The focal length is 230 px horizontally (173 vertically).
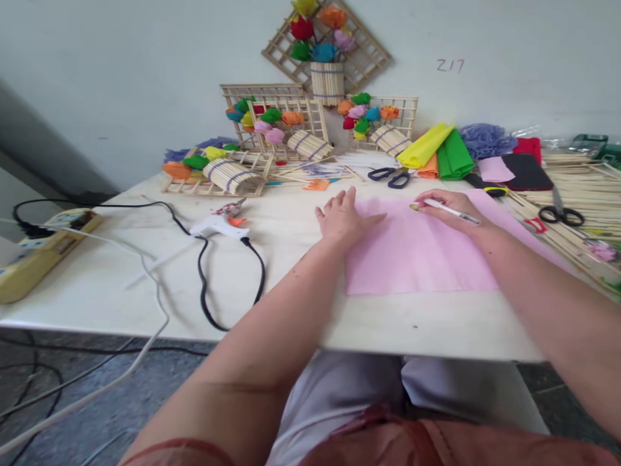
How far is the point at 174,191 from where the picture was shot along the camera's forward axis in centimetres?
53.5

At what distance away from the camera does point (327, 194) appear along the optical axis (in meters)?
0.498

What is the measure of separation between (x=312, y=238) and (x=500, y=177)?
418 millimetres

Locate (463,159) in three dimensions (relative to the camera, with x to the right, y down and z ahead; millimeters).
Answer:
(343, -221, 451)

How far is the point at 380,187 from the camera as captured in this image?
48.5 centimetres

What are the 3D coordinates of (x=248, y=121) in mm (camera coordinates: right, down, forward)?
(-159, -392, 635)

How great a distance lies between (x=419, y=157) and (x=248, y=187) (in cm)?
39.5

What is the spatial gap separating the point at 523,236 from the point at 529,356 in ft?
0.725

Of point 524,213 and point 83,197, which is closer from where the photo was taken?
point 524,213

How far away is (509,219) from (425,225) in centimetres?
14.6

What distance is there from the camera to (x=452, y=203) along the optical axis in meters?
0.309

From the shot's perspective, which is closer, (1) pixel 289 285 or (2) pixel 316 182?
(1) pixel 289 285

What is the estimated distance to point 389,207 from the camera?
42.0 centimetres

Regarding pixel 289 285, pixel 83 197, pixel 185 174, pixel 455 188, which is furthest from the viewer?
pixel 83 197

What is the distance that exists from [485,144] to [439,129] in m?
0.135

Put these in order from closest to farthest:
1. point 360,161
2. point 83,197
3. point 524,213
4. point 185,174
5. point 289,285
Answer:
point 289,285 → point 524,213 → point 185,174 → point 360,161 → point 83,197

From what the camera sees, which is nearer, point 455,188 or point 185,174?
point 455,188

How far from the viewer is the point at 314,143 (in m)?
0.577

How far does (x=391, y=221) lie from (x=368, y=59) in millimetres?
527

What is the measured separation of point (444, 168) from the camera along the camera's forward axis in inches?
18.74

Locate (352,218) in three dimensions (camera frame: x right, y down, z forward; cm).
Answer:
(6.1, -2.8, 32.9)

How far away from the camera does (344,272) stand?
1.063 ft

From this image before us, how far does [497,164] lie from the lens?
1.418 ft
